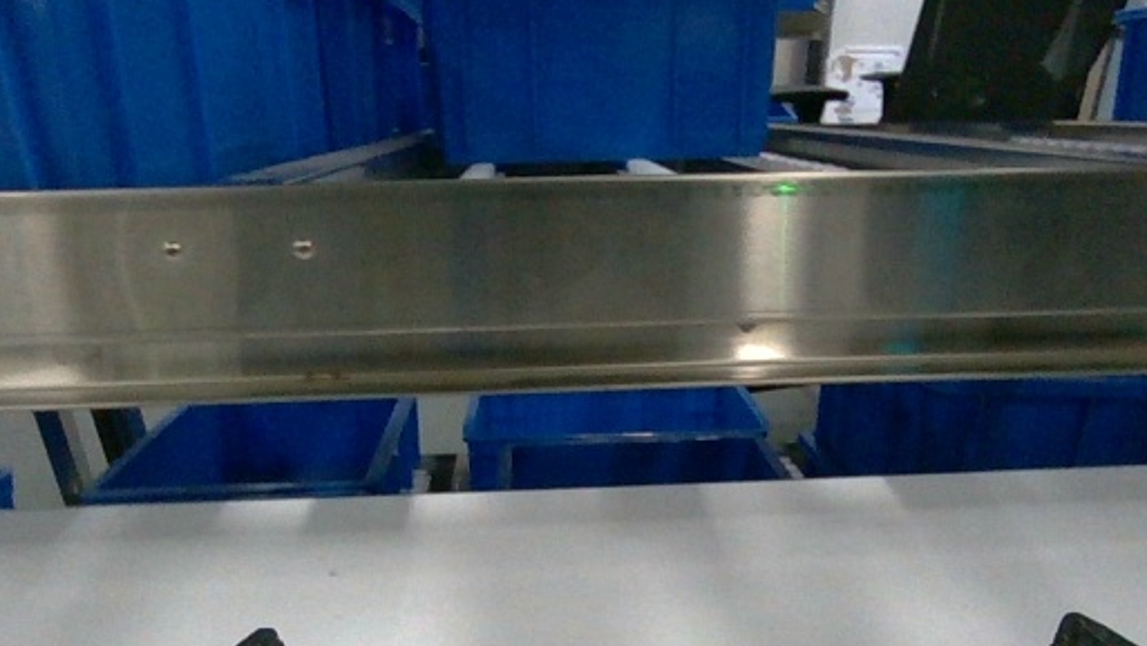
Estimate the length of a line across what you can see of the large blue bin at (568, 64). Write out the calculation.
Physical size: about 31.5 cm
Endpoints: (432, 67), (769, 60)
Size in pixels = sqrt((769 - 432)^2 + (67 - 60)^2) = 337 px
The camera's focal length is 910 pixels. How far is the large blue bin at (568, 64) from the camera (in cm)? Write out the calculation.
Distance from the camera = focal length * physical size / size in pixels = 910 * 31.5 / 337 = 85.1 cm
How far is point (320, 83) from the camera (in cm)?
76.7
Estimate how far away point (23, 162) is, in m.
0.39
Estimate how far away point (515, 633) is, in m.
0.41
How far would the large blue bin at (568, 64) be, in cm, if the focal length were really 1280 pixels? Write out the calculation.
Distance from the camera = focal length * physical size / size in pixels = 1280 * 31.5 / 337 = 119.6 cm
